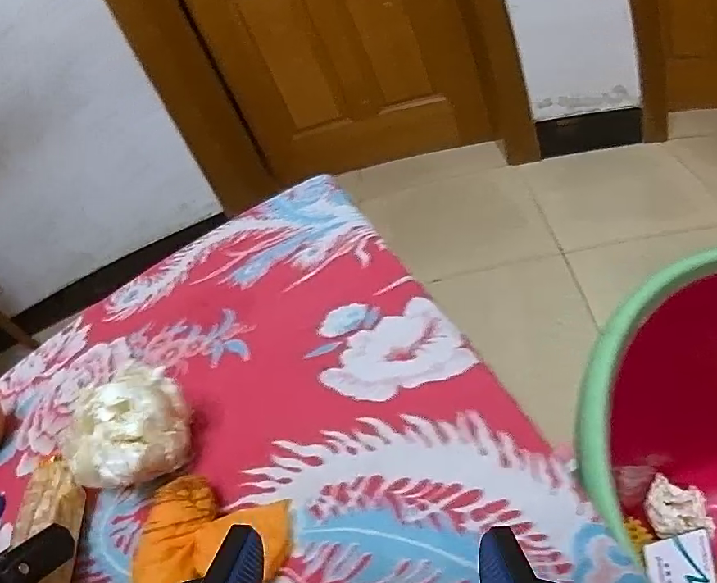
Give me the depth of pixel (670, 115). 1.47 m
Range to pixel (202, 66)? 1.48 m
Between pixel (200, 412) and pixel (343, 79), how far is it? 1.53 m
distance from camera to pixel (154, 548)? 0.16 m
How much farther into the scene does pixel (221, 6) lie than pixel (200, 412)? 1.17 m
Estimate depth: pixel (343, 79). 1.57 m
